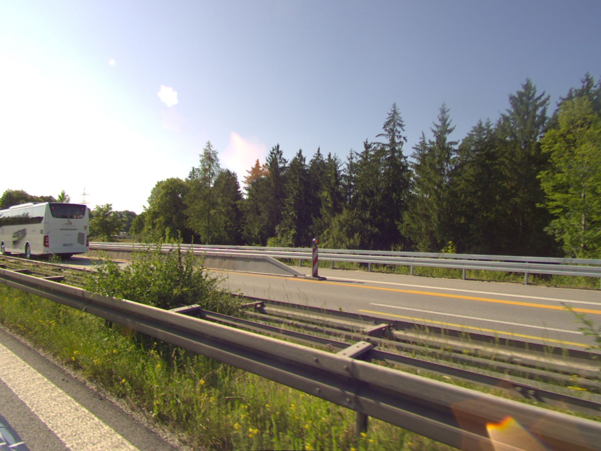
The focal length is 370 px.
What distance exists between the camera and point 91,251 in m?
21.5

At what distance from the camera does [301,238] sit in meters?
57.3

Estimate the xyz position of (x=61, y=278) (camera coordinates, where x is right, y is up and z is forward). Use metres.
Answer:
(-6.53, -1.40, 9.95)

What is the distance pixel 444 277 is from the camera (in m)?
15.4

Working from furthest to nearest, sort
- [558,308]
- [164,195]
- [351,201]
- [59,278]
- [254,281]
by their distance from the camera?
[164,195] > [351,201] > [254,281] > [59,278] > [558,308]

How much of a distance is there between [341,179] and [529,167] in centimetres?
2152

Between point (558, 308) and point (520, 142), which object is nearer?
point (558, 308)

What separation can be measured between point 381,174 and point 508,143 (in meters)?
13.2

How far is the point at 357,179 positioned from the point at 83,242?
34.8 m

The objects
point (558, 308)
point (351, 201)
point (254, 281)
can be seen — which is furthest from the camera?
point (351, 201)

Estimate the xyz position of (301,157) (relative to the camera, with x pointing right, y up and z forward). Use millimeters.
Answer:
(48, 10297, 58277)

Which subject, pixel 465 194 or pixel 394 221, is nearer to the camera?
pixel 465 194

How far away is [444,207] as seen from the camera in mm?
38521

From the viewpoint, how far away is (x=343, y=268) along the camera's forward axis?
1801 cm

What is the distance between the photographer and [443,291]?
1116 centimetres

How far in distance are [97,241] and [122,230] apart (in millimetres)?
24968

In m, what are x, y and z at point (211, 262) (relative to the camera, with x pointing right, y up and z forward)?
(-4.24, -1.72, 17.61)

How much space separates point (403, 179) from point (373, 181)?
3.67 metres

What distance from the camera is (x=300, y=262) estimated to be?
23.3 m

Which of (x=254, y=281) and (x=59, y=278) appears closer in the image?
(x=59, y=278)

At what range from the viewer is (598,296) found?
406 inches

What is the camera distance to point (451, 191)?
132 feet

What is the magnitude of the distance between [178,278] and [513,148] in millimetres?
36222
